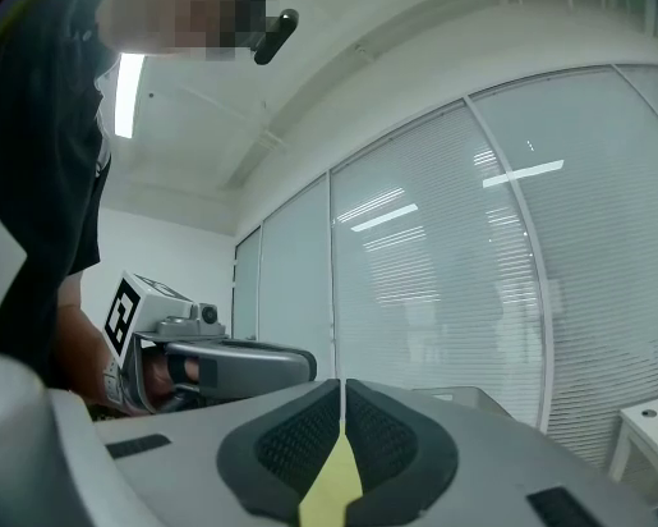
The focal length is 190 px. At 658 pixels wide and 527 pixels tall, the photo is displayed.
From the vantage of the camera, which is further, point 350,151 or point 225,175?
point 225,175

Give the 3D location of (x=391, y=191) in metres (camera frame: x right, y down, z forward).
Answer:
(0.364, -0.433, 1.088)

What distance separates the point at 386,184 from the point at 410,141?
32.7 centimetres

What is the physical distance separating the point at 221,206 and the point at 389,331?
3118 mm

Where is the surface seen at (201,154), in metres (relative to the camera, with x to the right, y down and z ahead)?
(-1.867, -1.625, 2.415)

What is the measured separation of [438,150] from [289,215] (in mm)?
1359

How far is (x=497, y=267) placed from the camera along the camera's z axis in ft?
2.084

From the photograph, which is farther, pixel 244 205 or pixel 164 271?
pixel 244 205

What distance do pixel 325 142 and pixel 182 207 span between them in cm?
225.2

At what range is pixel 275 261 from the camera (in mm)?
1860

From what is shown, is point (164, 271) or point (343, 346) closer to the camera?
point (343, 346)

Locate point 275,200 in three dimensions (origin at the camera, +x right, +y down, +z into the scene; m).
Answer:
(-0.599, -0.710, 2.109)

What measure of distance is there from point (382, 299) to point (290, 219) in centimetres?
120.5

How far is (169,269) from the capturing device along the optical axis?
2.174 m

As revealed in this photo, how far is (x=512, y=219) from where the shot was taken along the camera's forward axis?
0.613 m

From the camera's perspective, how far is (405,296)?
911 millimetres

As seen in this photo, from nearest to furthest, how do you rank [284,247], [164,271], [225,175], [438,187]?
[438,187], [284,247], [164,271], [225,175]

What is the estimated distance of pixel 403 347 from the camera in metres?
0.858

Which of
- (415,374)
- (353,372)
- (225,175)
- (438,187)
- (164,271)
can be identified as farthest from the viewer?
(225,175)

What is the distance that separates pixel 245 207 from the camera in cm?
279.9

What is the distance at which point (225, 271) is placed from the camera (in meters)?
2.720

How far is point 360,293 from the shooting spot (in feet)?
3.624

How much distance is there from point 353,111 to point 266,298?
1.901 m
